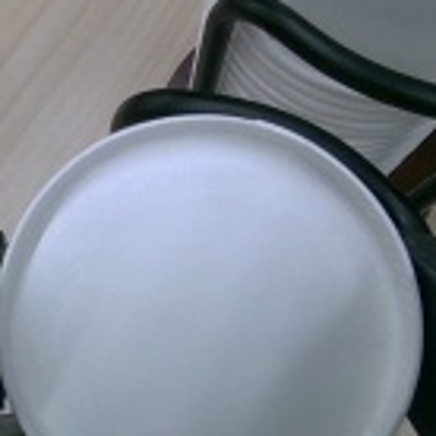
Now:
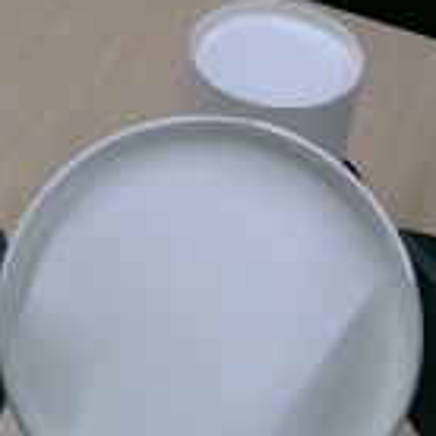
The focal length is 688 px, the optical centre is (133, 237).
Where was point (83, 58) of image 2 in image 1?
out of view
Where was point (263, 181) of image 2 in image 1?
moved
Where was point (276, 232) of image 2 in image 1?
moved
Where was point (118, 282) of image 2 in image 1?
moved
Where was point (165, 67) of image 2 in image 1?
out of view
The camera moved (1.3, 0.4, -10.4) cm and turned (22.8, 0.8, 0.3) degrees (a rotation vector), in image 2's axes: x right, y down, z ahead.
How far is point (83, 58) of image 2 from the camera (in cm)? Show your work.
Same point in image 1: out of view, so can't triangulate
Depth by eye ~ 51.8 cm
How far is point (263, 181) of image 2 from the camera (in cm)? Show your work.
Same point in image 1: it moved, so can't triangulate
Depth by eye ~ 9.1 cm
